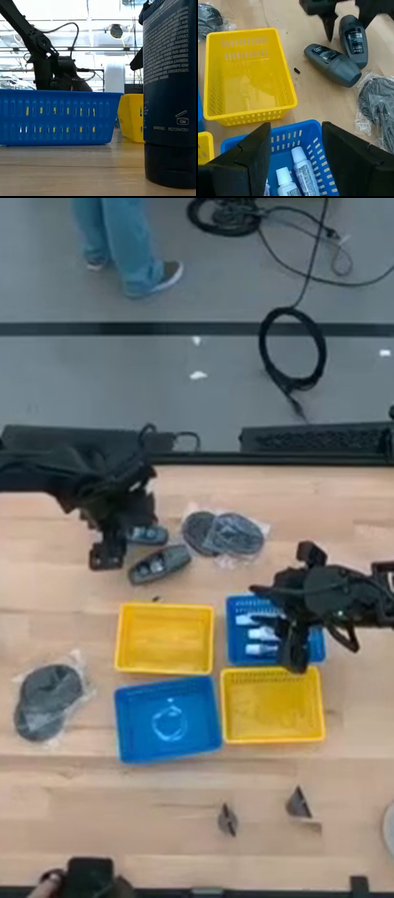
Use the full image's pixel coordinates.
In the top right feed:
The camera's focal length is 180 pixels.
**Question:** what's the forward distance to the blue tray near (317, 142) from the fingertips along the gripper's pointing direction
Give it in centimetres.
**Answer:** Estimated 7.9 cm.

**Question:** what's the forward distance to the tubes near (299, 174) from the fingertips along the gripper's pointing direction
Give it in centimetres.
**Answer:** Estimated 6.9 cm.

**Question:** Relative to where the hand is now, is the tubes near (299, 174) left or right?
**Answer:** Hmm, right.

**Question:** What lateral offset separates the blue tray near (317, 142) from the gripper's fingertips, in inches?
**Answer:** Around 1.3 in right.

